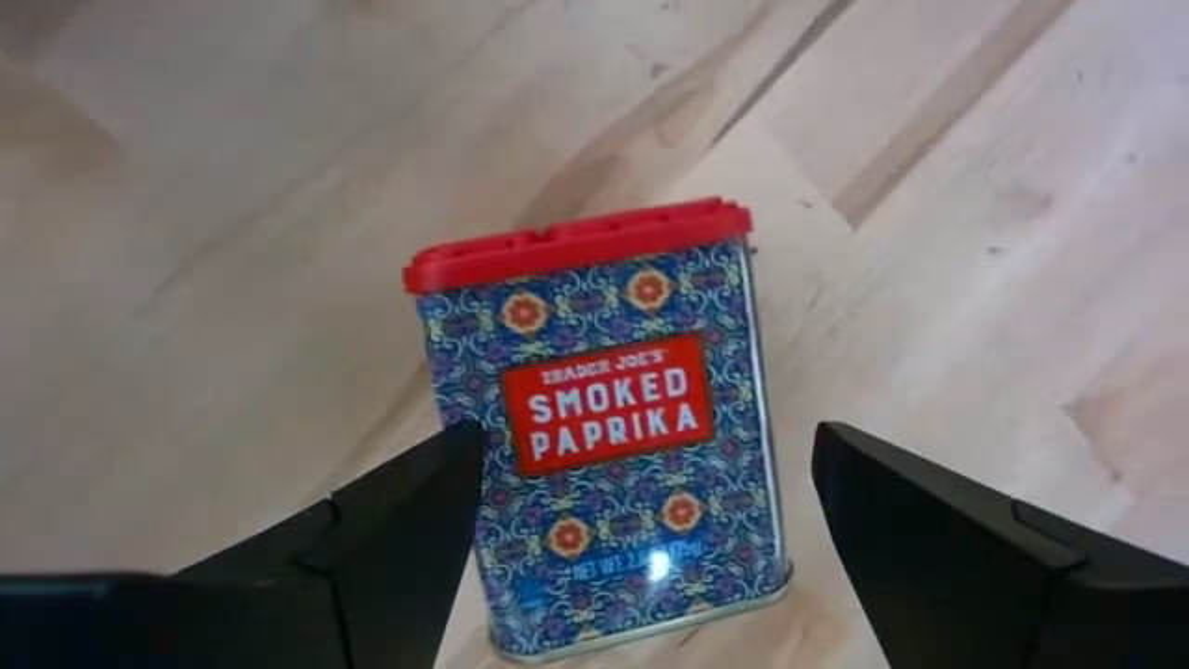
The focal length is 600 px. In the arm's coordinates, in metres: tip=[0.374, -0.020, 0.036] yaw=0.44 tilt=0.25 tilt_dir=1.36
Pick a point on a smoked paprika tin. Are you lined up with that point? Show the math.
Smoked paprika tin: pixel (591, 335)
Spot straight below the gripper: (649, 437)
Error right in the image ≈ -0.011 m
Error up in the image ≈ 0.021 m
Image right, in the arm's axes = (cos(yaw), sin(yaw)) = (cos(0.44), sin(0.44)) = (0.905, 0.426)
Image up, in the arm's axes = (-sin(yaw), cos(yaw)) = (-0.426, 0.905)
Move = error right * image right + error up * image up = -0.011 * (0.905, 0.426) + 0.021 * (-0.426, 0.905) = (-0.019, 0.014) m
New position = tip + move = (0.374, -0.020) + (-0.019, 0.014) = (0.355, -0.006) m
Distance to move = sqrt((-0.019)^2 + 0.014^2) = 0.024 m
Lined up (within 0.02 m)? 0.024 >= 0.02, so no
